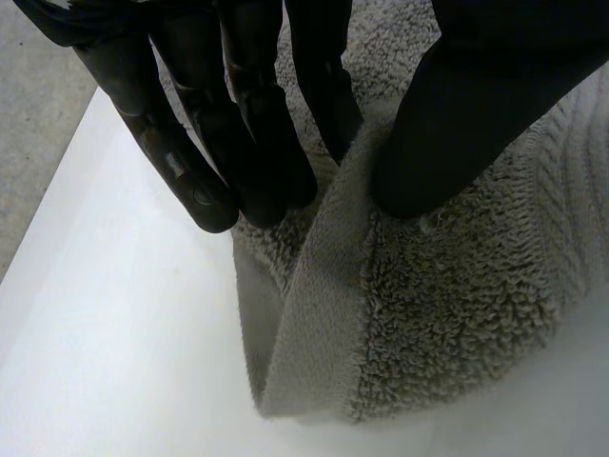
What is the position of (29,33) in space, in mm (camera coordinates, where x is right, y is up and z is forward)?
(-331, 237, 444)

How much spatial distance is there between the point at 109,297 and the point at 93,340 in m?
0.04

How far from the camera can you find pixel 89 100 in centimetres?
50.0

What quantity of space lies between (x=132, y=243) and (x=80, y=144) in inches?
8.79

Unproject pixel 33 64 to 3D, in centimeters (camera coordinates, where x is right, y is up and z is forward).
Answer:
(-33.2, 20.4, 45.2)

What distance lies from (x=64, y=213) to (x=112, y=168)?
0.297 ft

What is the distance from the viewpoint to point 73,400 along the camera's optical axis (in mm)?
301

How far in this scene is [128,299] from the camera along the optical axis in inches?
12.18

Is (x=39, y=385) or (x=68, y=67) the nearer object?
(x=39, y=385)

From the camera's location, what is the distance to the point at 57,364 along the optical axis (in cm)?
33.1

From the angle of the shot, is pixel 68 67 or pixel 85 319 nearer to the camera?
pixel 85 319

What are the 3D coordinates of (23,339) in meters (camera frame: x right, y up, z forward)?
(-0.291, -0.111, 0.382)

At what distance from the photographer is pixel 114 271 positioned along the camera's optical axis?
33.3 centimetres

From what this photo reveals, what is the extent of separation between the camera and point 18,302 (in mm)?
419

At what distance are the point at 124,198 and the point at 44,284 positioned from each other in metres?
0.14

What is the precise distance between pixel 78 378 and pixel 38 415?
58 mm

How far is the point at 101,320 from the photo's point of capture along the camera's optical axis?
31.8cm

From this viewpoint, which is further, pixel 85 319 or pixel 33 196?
pixel 33 196

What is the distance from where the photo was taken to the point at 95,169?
0.42m

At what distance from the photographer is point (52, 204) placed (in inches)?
17.97

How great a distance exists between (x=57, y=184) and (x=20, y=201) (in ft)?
0.17
